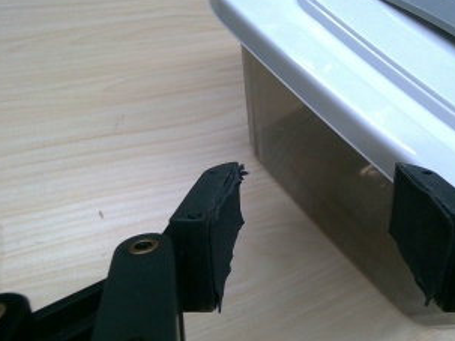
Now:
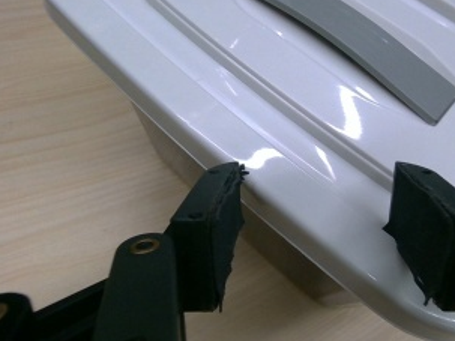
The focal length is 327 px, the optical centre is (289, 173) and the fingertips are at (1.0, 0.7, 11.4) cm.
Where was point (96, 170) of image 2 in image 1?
[198, 166]
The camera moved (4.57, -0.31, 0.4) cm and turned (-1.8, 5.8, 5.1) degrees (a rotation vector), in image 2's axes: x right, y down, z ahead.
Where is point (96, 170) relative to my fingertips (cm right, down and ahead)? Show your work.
Same point in image 1: (198, 166)
Lens distortion: small
Corrected for the turn = (198, 166) rotated by (1.8, -5.8, -5.1) degrees = (160, 165)
Shift in x = 160 - 96 = 64 px
Pixels from centre = 160 - 289 = -129 px
Depth = (focal length * move right - pixels from centre * move ahead) / shift = (327 * 4.57 - (-129) * 0.4) / 64 = (1494.39 - (-51.6)) / 64 = 1545.99 / 64 = 24.2 cm
Right of the camera ≈ -14.5 cm
Down from the camera ≈ -0.2 cm
Offset = (right, down, depth) - fingertips = (-14.5, -0.2, 24.2) - (1.0, 0.7, 11.4) = (-15.5, -0.9, 12.8) cm
Between the fingers? no
